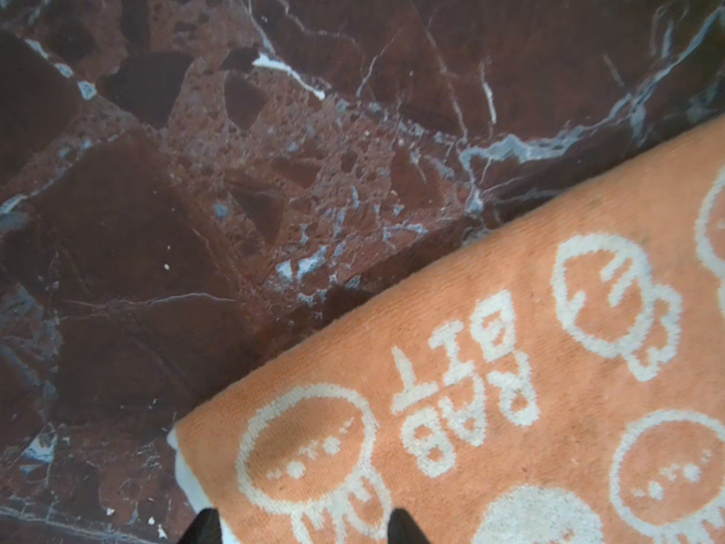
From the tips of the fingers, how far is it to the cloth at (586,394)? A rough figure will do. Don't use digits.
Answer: twelve centimetres
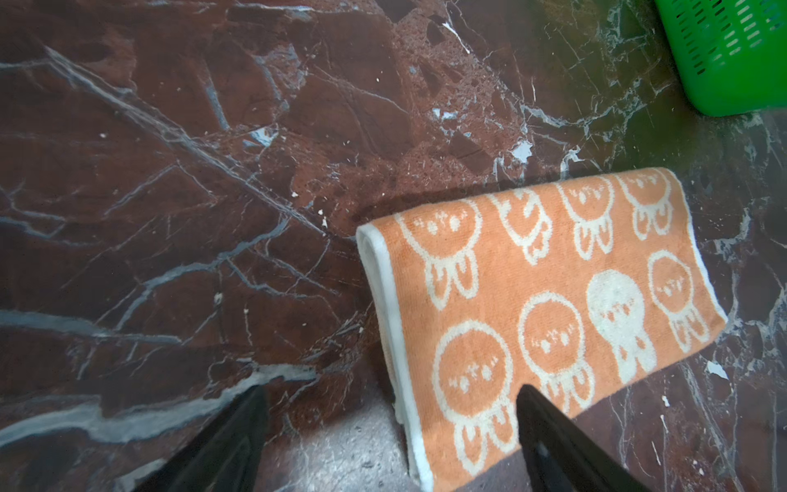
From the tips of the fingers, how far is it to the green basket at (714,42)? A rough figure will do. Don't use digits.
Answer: forty-one centimetres
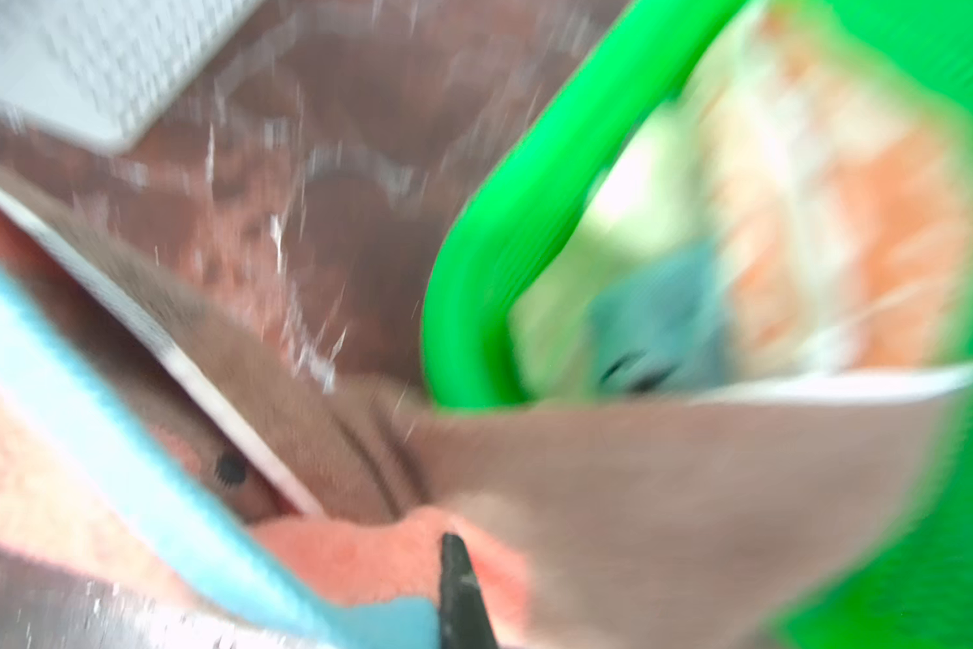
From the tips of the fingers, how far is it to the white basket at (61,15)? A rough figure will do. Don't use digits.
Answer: twenty-six centimetres
